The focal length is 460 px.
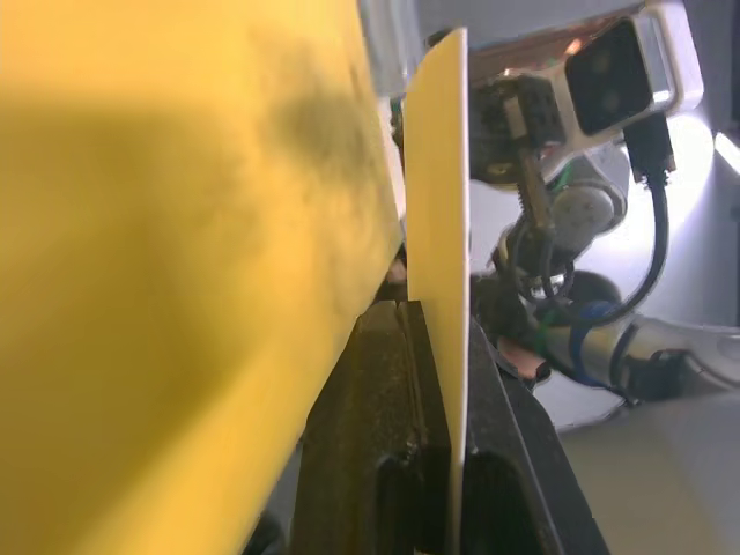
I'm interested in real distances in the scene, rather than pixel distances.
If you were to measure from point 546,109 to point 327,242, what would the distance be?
132mm

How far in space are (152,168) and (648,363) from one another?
0.34 metres

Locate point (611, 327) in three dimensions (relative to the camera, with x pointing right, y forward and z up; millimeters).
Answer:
(187, 351, -44)

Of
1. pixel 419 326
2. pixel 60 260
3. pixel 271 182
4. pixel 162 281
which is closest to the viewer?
pixel 419 326

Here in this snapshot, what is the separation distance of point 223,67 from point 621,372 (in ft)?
1.08

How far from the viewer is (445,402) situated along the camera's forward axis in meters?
0.06

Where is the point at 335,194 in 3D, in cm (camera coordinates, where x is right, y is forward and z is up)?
(-2.1, 28.7, 4.8)

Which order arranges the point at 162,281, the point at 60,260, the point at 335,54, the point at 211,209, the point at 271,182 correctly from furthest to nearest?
1. the point at 335,54
2. the point at 271,182
3. the point at 211,209
4. the point at 162,281
5. the point at 60,260

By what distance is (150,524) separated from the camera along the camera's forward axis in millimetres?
114

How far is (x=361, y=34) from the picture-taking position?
431 mm

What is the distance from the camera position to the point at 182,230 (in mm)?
139

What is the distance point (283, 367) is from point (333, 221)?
0.362 ft

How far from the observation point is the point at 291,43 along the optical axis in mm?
253

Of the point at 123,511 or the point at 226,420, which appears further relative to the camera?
the point at 226,420

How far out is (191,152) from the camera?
0.15 meters

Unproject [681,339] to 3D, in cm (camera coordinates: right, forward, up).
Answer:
(22.3, 32.2, -4.9)

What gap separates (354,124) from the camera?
0.35 metres

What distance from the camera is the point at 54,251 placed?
0.321ft

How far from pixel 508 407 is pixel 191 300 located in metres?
0.11

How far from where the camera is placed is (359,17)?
42.9 cm

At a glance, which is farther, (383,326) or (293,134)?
(293,134)

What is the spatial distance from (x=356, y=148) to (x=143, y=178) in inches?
9.49
